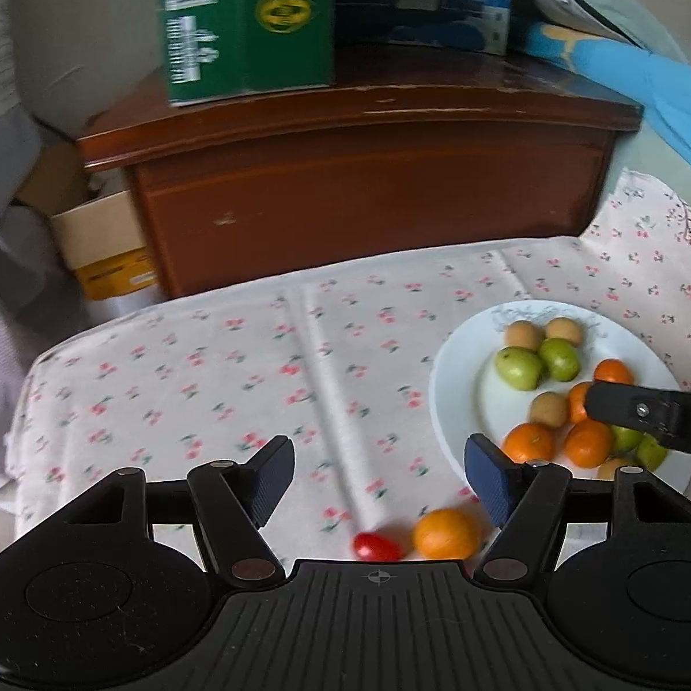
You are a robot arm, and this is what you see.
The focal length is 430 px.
Shove the cherry tomato seen at (368, 546) away from the green fruit seen at (518, 367): does it go right or left in this picture?
Answer: left
Swinging the camera right or left would put the small orange seen at (589, 442) farther from the centre of view. Which is it?
Answer: left
If the camera swivels sideways, in which direction, right or left, does the small orange seen at (589, 442) get centred before it is lost?
Answer: right
If the items were numbered upward starting from the bottom of the picture, which of the cherry tomato seen at (368, 546) or the green fruit seen at (518, 367) gets the larger number?
Answer: the green fruit
Suppose the green fruit seen at (518, 367) gets nudged to the right in the picture; would it end up more centred?
Answer: no
